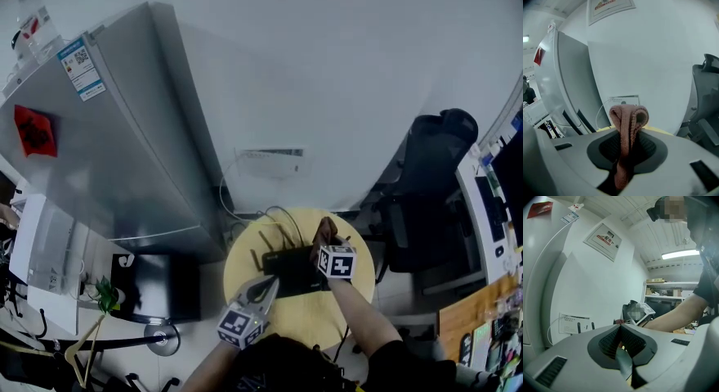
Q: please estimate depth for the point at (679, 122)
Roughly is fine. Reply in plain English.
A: The distance between the lens and the point at (679, 122) is 49 centimeters.
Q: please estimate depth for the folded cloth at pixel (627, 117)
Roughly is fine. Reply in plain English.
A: The distance between the lens and the folded cloth at pixel (627, 117) is 8 centimeters.
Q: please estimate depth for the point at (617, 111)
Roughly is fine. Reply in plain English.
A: The distance between the lens and the point at (617, 111) is 9 centimeters.
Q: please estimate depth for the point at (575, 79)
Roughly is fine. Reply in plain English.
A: The distance between the lens and the point at (575, 79) is 49 centimeters.
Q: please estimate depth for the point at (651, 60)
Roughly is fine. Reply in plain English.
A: The distance between the lens and the point at (651, 60) is 37 centimeters.
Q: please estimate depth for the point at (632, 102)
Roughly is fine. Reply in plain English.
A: The distance between the lens and the point at (632, 102) is 54 centimeters.
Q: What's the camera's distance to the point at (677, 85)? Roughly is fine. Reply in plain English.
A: Relative to the camera, the point at (677, 85) sits at a depth of 37 centimeters.
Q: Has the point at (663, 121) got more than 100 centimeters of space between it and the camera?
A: No
